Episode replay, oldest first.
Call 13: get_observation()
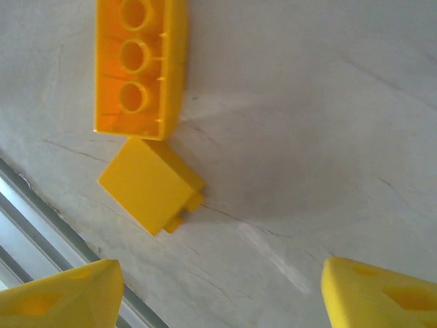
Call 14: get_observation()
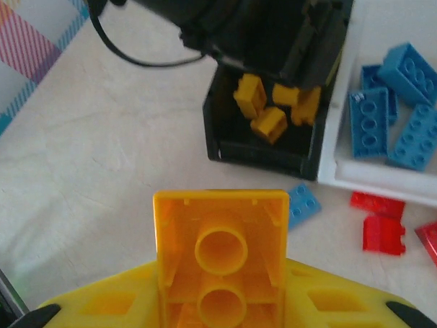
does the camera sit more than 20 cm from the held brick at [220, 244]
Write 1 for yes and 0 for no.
0
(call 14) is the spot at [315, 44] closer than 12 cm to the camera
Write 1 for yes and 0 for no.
0
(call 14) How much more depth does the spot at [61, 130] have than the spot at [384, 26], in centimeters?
The spot at [61, 130] is 17.5 cm farther back.
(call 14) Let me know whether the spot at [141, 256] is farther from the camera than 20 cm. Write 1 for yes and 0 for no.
1
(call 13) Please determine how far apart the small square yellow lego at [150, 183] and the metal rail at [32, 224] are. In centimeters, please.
9.0 cm or so.
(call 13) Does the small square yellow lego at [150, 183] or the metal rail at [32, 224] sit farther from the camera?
The metal rail is further.
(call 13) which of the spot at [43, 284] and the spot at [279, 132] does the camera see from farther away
Farther: the spot at [279, 132]
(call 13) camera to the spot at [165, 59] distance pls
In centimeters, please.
The camera is 10.8 cm from the spot at [165, 59].
